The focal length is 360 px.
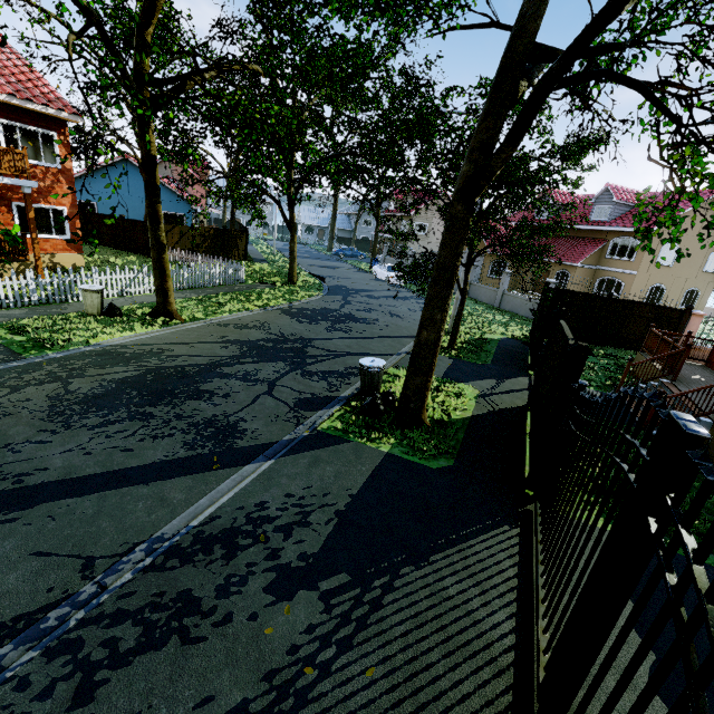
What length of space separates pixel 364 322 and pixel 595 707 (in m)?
13.8

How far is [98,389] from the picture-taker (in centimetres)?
764

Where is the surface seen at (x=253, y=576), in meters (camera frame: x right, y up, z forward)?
(-1.19, -2.52, 4.11)

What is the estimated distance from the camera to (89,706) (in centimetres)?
290

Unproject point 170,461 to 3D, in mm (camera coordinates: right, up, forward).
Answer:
(-3057, -1706, 5840)

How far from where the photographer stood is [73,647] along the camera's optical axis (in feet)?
10.8

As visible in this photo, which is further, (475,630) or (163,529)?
(163,529)

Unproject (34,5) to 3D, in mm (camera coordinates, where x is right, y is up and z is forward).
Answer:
(-15521, 16915, 17156)

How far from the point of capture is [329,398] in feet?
28.6

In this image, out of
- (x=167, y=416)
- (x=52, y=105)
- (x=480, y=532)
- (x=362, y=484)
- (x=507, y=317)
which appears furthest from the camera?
(x=507, y=317)

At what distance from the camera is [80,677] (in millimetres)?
3082

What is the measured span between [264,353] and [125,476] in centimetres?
594

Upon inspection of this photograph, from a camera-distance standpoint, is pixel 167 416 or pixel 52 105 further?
pixel 52 105

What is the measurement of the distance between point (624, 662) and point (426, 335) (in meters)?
5.11

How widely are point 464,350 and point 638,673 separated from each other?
10.7 meters

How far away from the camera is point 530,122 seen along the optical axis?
538 cm

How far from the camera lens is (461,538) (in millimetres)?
4957

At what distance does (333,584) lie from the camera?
4105 mm

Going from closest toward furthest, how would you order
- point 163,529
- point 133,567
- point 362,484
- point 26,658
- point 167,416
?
point 26,658
point 133,567
point 163,529
point 362,484
point 167,416

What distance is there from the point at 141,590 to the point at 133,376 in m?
5.81

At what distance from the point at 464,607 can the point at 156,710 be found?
306cm

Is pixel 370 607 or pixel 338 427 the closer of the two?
pixel 370 607

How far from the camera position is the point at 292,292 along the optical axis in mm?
20031
